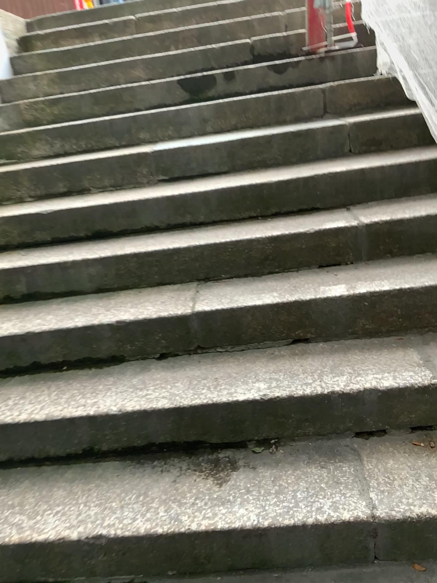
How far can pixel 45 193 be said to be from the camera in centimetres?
269

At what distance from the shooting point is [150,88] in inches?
130

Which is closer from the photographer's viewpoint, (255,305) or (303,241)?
(255,305)

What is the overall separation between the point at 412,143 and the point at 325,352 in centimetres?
137

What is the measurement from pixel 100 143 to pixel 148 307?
1.41 metres

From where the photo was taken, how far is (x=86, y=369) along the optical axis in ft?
6.29

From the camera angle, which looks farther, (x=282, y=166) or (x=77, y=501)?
(x=282, y=166)

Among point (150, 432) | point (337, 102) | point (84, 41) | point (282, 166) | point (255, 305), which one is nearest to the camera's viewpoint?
point (150, 432)

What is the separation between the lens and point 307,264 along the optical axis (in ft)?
6.78

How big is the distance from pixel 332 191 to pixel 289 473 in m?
1.34

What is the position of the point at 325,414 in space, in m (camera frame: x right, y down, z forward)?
(0.35, 0.42, 1.57)

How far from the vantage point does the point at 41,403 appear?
173 centimetres

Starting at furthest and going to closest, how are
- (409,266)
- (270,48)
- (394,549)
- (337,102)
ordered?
(270,48), (337,102), (409,266), (394,549)

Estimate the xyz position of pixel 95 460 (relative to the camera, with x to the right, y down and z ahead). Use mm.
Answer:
(-418, 600, 1664)

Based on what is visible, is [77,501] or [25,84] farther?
[25,84]

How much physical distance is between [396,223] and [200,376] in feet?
3.38

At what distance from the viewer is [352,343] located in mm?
1794

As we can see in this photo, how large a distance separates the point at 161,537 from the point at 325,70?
2869 millimetres

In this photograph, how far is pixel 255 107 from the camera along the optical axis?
2857 mm

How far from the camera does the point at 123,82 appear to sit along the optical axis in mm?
3436

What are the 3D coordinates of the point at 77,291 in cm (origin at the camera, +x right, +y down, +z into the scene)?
(-63, 3, 218)

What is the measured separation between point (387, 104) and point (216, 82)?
1.16m

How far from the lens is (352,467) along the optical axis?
1481 mm
